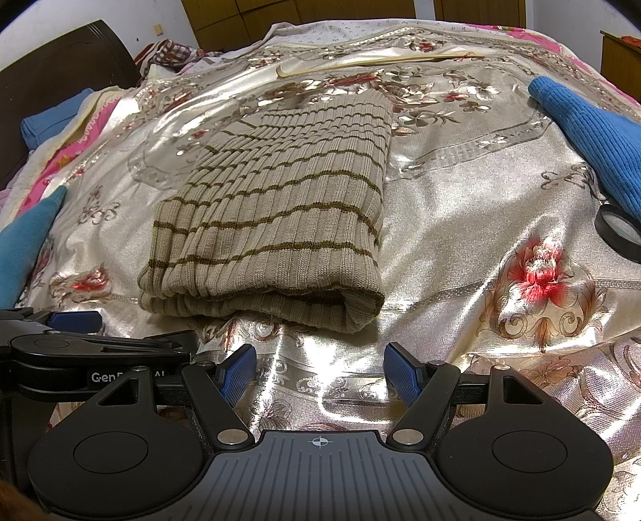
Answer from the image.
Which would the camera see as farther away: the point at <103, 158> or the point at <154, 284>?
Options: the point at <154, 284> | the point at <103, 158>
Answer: the point at <103, 158>
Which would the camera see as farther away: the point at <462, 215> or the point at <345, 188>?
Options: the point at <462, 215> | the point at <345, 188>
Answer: the point at <462, 215>
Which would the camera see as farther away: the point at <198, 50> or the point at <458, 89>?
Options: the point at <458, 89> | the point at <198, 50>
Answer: the point at <198, 50>
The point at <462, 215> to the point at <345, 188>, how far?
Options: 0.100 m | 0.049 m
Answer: 0.100 m
